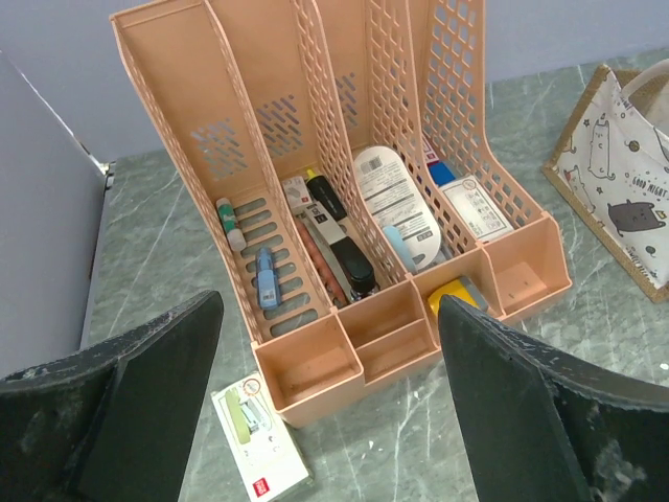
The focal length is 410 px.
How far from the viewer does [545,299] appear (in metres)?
0.42

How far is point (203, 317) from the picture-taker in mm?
136

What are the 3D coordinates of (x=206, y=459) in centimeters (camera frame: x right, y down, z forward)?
(-12.7, 20.6, 40.7)

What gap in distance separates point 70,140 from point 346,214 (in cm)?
42.8

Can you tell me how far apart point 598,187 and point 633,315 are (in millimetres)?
149

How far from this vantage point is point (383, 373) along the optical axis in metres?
0.42

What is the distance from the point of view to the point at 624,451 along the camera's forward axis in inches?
2.27

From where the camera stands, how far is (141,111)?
603 mm

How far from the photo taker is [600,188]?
1.545 feet

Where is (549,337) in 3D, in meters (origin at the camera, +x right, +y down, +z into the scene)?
(0.233, 0.090, 0.440)

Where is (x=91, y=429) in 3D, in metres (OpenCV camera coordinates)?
(-0.046, 0.033, 0.076)

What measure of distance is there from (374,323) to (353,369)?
0.173ft

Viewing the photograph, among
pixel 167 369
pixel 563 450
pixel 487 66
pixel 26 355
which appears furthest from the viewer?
pixel 487 66

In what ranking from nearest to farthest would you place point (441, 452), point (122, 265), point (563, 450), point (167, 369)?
point (563, 450)
point (167, 369)
point (441, 452)
point (122, 265)

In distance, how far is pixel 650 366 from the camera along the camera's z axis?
0.41 meters

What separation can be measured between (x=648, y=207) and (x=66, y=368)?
513 mm

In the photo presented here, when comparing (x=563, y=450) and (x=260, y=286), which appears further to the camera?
(x=260, y=286)

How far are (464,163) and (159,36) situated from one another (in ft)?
1.21

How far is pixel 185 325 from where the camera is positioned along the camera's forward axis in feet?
0.40

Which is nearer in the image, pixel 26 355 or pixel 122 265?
pixel 26 355

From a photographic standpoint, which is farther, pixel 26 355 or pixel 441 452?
pixel 26 355

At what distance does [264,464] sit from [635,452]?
0.37 m

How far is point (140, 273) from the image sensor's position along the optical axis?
0.54 m
